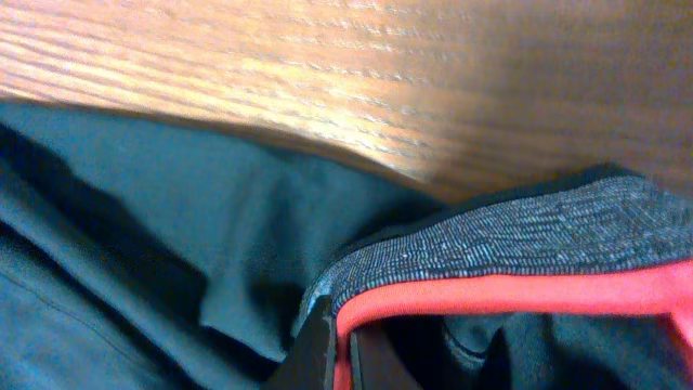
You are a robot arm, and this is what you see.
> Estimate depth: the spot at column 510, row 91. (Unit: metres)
0.122 m, roughly.
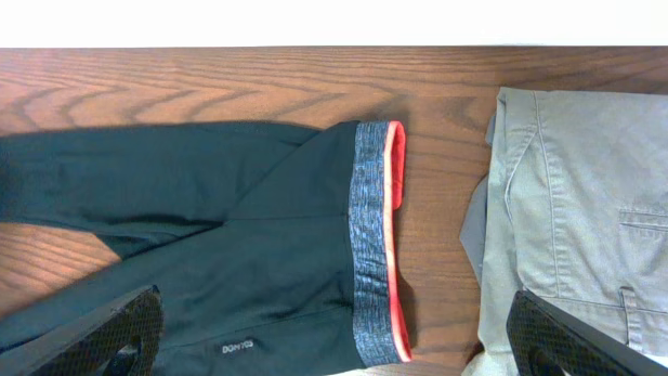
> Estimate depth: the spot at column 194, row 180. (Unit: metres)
0.445 m, roughly.
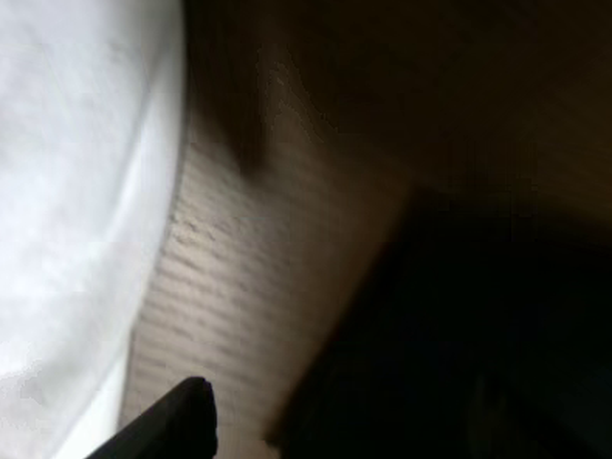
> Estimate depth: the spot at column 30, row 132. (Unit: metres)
0.115 m, roughly.
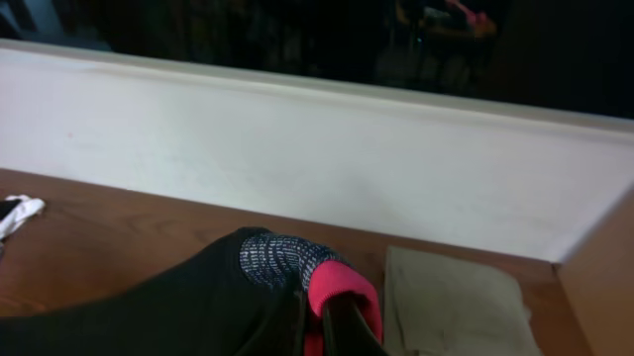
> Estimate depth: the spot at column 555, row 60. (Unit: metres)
0.593 m, roughly.
